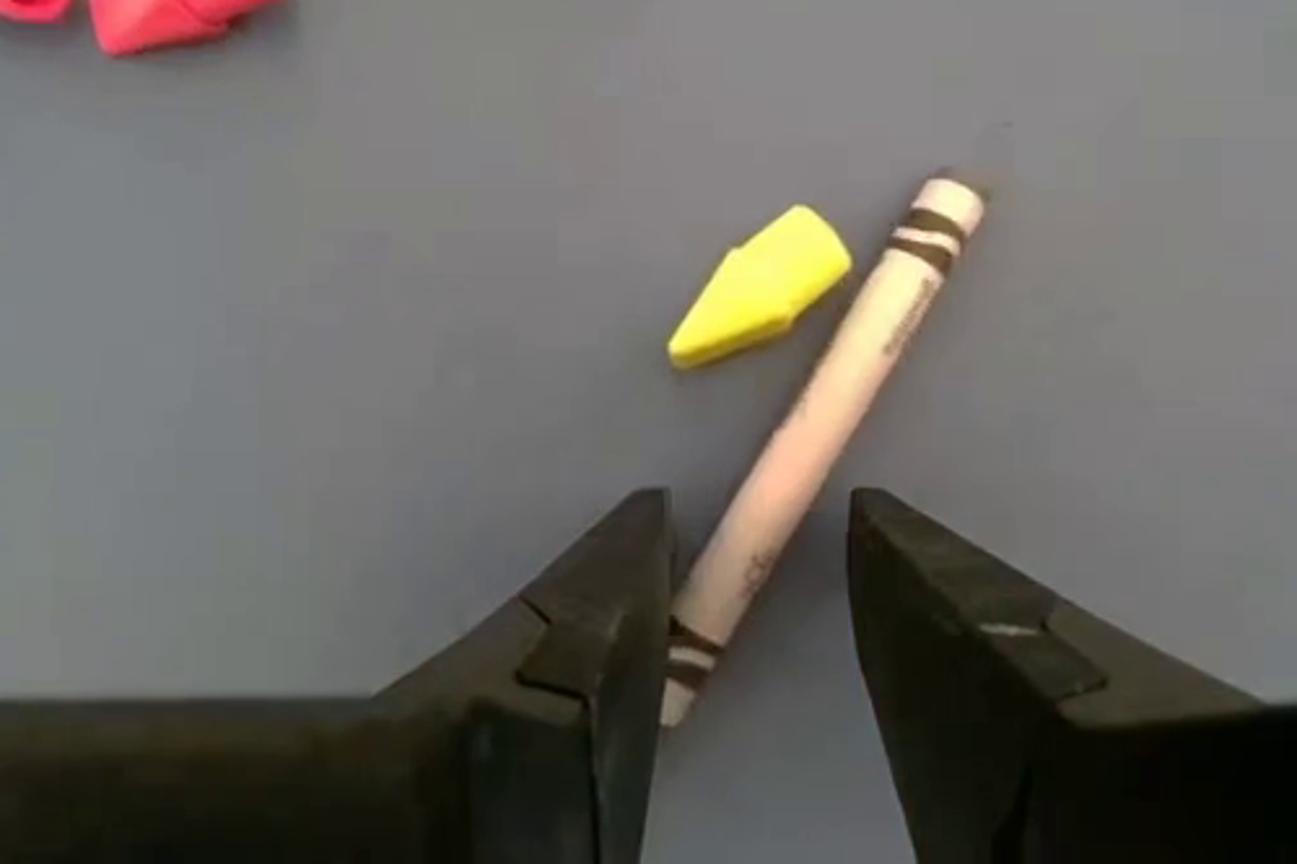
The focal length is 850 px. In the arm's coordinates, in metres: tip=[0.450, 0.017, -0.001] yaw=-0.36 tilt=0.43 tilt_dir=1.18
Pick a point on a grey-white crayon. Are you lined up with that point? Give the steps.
Grey-white crayon: at (826, 411)
Where the gripper would land: (762, 537)
Error right in the image: about 0.008 m
Error up in the image: about 0.017 m
Image right, in the arm's axes = (cos(yaw), sin(yaw)) = (cos(-0.36), sin(-0.36)) = (0.936, -0.352)
Image up, in the arm's axes = (-sin(yaw), cos(yaw)) = (0.352, 0.936)
Move = error right * image right + error up * image up = 0.008 * (0.936, -0.352) + 0.017 * (0.352, 0.936) = (0.013, 0.013) m
Goal = tip + move = (0.450, 0.017) + (0.013, 0.013) = (0.463, 0.030) m
Distance to move = sqrt(0.013^2 + 0.013^2) = 0.018 m
Lined up (within 0.02 m)? 0.018 < 0.02, so yes
